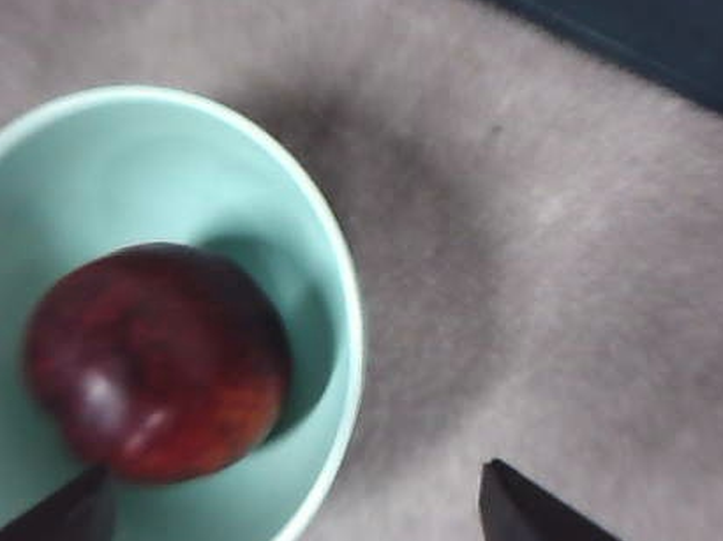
- the plum at x=159, y=360 grip opening: 5.8 cm
- lens-to-plum at x=159, y=360 distance: 17.7 cm
